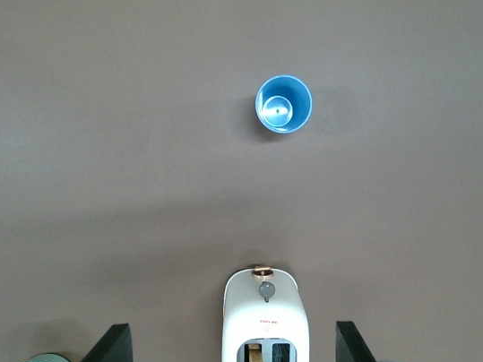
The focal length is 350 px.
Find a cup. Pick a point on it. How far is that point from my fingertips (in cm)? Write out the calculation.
Where the fingertips would meet: at (233, 328), depth ≈ 16.4 cm
Cup: at (283, 102), depth ≈ 59.2 cm
Forward = object depth - fingertip depth = 59.2 - 16.4 = 42.8 cm
Right of the fingertips ≈ 5.7 cm
Down from the fingertips ≈ -23.0 cm
Total distance = √(forward² + right² + down²) = √(42.8² + 5.7² + (-23.0)²) = 48.9 cm
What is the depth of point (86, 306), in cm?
65.9
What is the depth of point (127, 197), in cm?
62.5
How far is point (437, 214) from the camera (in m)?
0.644
